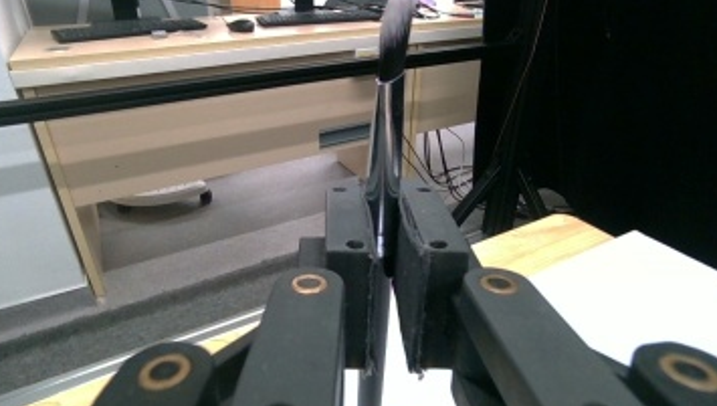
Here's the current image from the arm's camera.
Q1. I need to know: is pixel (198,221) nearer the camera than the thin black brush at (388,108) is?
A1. no

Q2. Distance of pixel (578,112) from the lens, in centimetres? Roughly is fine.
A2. 152 cm.

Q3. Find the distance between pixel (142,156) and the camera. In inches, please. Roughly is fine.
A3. Somewhere near 49 in.

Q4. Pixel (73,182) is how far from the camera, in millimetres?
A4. It's roughly 1187 mm from the lens.

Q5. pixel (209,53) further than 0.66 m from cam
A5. yes

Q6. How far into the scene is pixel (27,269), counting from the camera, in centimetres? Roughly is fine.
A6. Approximately 120 cm.

